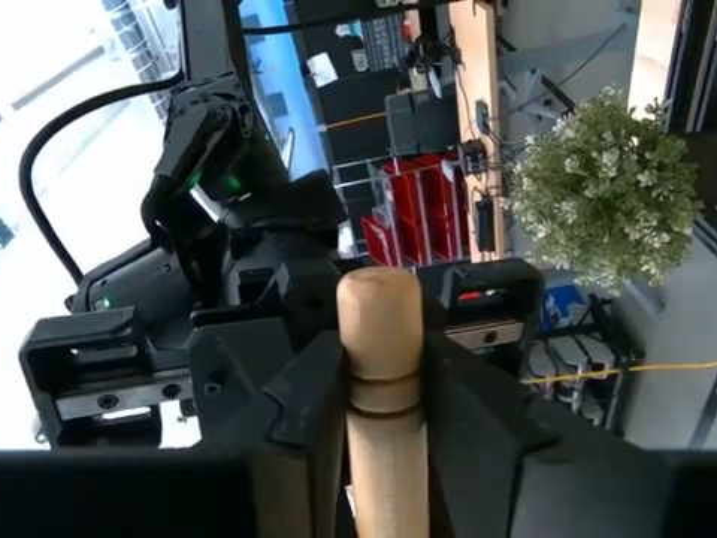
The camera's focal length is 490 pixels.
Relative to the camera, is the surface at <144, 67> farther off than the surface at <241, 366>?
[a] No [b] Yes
[b]
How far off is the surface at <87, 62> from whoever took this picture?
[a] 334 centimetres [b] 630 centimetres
[a]
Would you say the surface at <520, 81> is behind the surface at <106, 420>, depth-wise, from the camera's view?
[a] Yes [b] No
[a]
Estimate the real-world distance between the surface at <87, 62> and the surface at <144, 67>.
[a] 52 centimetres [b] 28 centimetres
[a]
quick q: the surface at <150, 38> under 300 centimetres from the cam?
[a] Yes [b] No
[b]
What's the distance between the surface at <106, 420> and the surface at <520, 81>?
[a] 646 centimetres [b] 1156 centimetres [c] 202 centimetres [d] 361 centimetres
[d]
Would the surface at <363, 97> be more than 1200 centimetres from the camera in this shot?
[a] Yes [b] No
[b]
